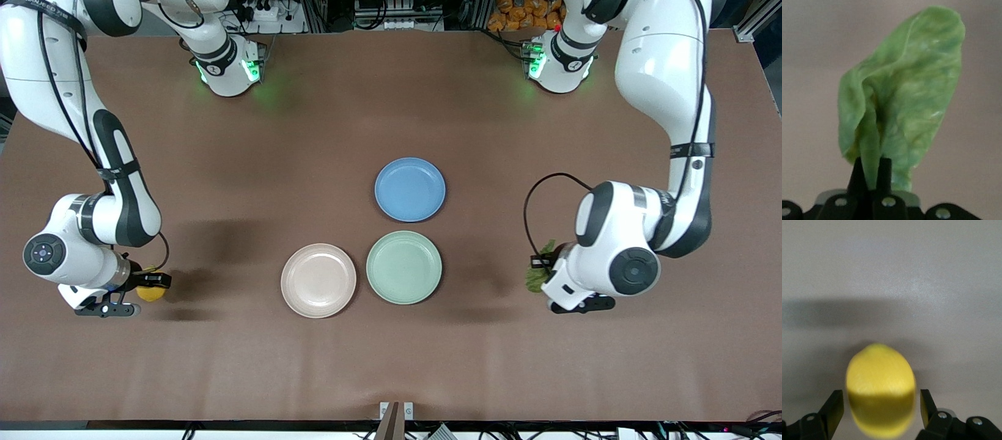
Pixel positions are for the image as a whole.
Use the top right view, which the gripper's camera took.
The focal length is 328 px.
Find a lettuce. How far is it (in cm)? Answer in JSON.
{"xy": [902, 89], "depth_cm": 15.8}
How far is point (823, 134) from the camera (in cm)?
33.2
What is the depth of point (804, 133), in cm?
33.3
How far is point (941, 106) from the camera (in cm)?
16.1
